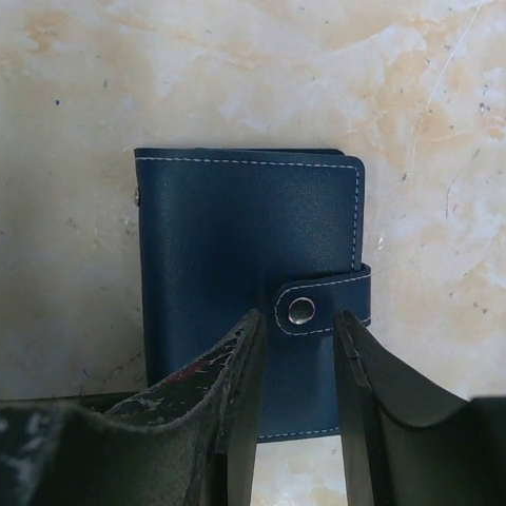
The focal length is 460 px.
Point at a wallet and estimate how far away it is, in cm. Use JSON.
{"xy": [252, 211], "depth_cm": 15.5}
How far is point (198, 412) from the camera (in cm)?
6.9
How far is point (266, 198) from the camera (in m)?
0.15
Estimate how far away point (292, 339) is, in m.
0.16
